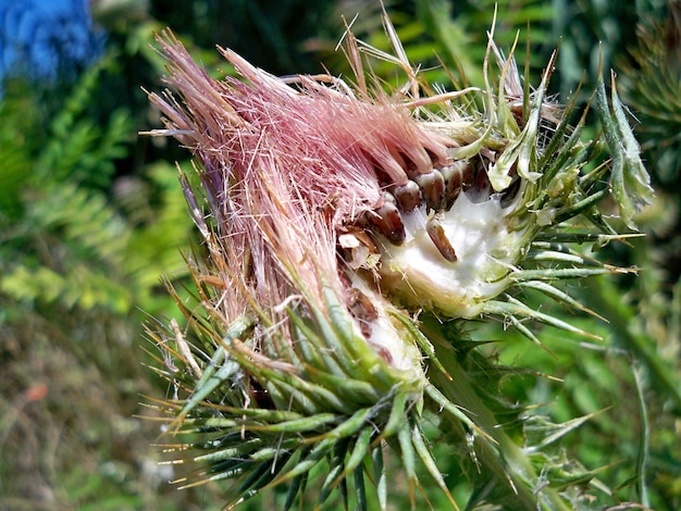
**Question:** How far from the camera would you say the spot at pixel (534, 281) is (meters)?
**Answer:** 0.11

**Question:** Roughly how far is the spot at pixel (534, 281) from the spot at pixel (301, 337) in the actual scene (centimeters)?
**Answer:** 3

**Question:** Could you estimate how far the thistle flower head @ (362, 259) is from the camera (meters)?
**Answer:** 0.11

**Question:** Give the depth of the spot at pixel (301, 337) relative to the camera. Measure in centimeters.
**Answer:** 11

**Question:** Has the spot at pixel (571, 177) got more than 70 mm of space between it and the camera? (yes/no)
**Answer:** yes

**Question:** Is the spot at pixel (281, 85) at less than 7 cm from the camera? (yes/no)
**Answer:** no

